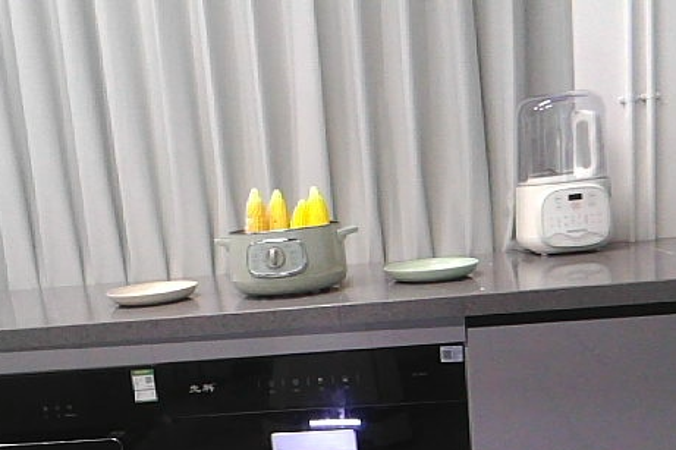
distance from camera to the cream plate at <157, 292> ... 150.7 cm.
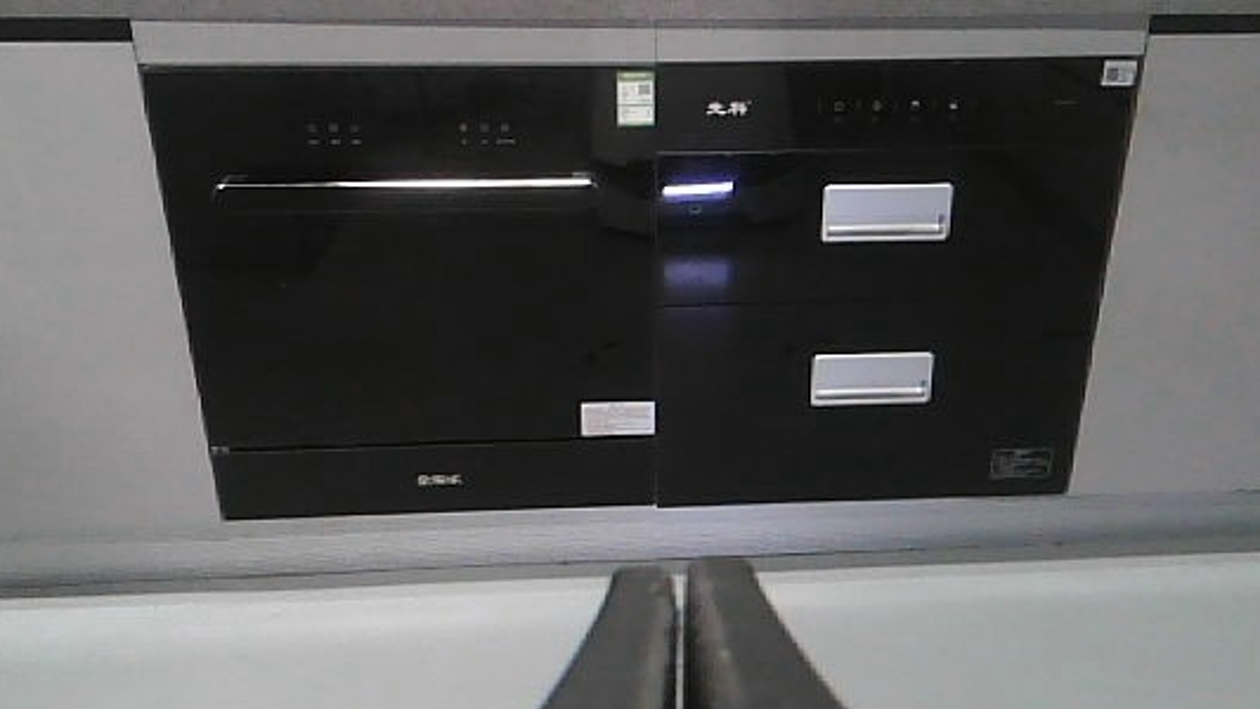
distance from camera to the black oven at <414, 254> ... 143.7 cm.
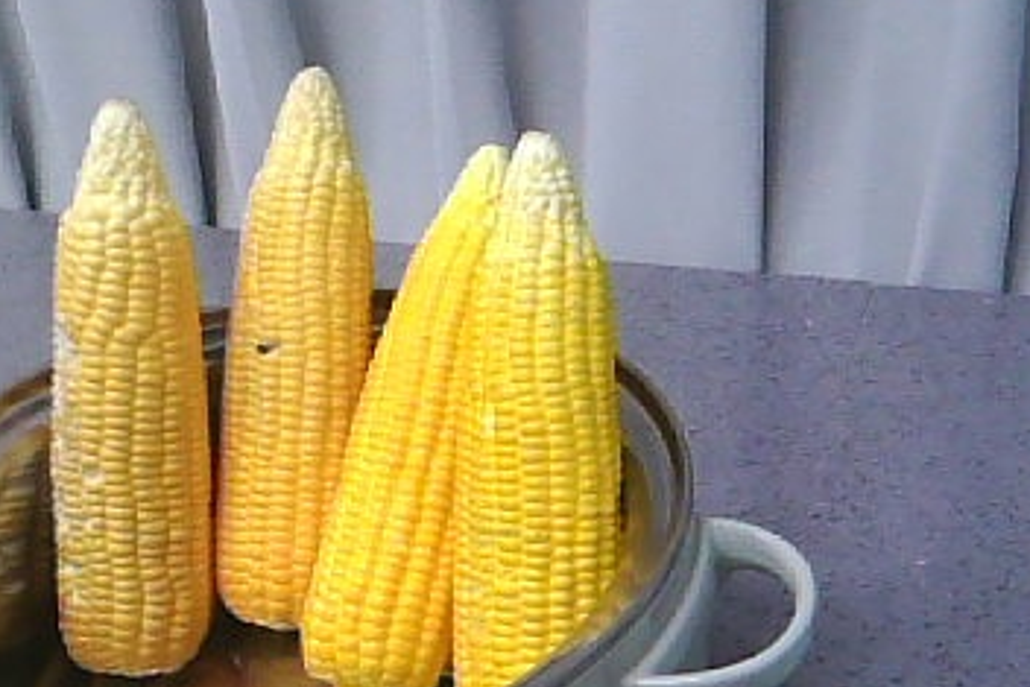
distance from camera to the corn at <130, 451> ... 43.9 cm.
